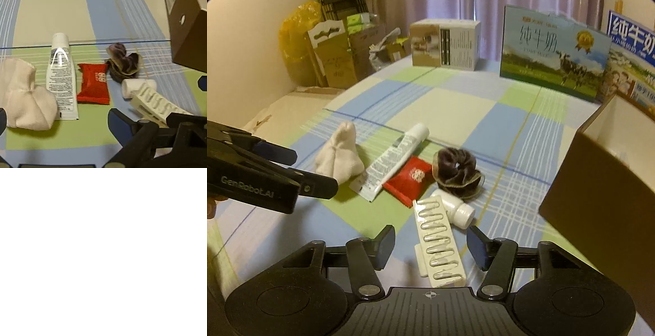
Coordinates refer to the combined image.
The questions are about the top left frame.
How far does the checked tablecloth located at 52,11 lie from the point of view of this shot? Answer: 366 millimeters
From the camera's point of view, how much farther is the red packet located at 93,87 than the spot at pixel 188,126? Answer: 173 millimeters
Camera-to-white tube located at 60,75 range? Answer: 278 millimeters
